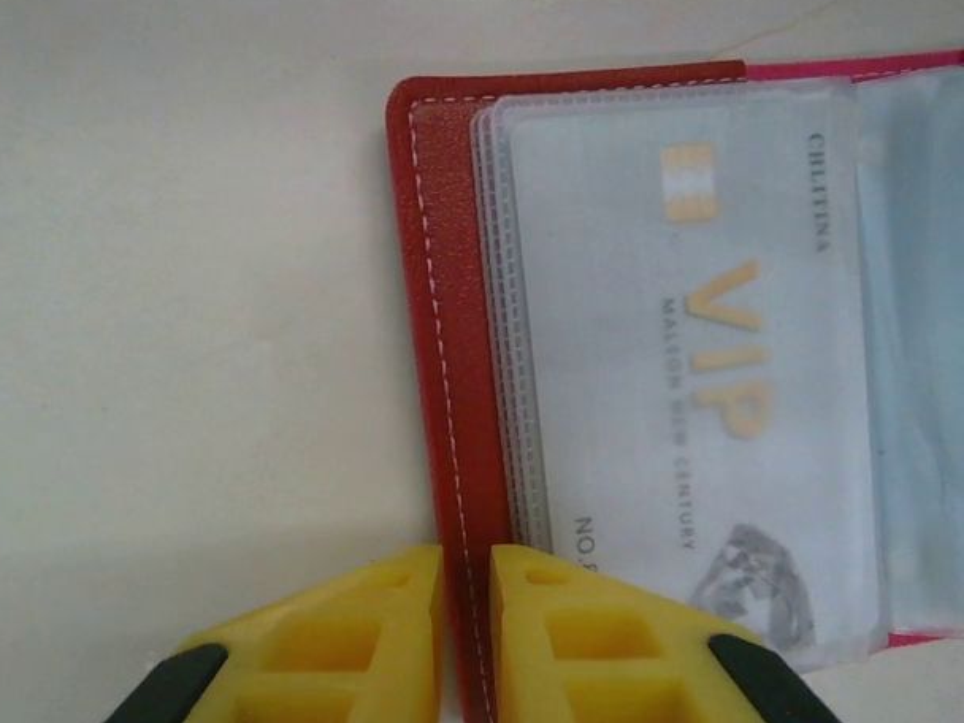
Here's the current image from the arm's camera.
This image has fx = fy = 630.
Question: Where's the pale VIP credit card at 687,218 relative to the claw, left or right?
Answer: right

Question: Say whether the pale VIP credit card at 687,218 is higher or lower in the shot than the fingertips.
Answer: higher

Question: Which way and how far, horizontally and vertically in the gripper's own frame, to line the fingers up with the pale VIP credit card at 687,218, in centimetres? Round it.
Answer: right 3 cm, up 5 cm

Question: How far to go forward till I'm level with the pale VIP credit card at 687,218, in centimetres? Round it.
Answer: 2 cm

